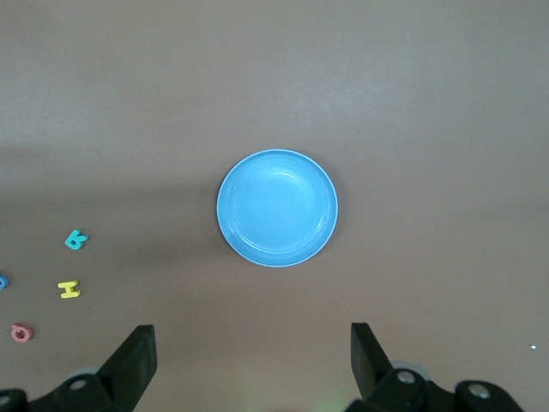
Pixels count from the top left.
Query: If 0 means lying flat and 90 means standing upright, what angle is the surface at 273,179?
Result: 0 degrees.
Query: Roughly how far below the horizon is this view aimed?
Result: 78 degrees.
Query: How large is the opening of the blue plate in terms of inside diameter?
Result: 186 millimetres.
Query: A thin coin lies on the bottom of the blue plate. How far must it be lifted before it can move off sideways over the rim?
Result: 19 millimetres.
